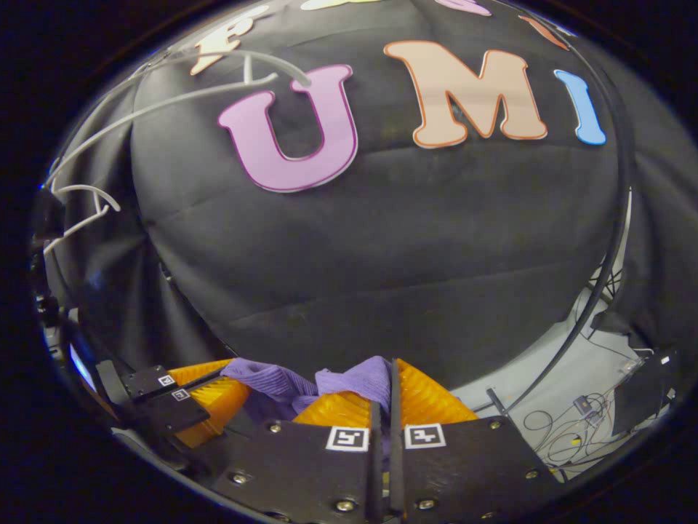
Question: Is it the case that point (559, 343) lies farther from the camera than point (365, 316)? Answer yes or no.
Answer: Yes.

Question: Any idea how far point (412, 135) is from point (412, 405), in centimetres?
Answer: 47 centimetres.

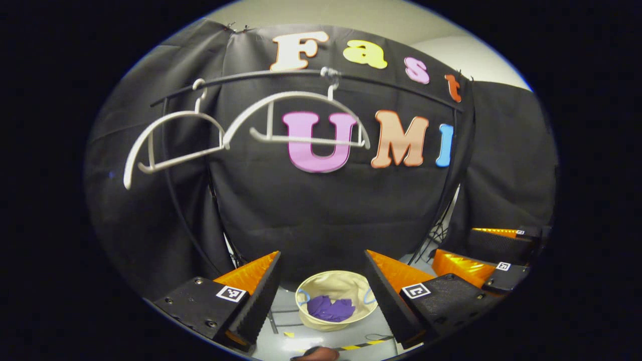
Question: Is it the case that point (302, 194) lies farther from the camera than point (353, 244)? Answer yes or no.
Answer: No.

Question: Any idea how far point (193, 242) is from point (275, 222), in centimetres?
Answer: 40 centimetres.

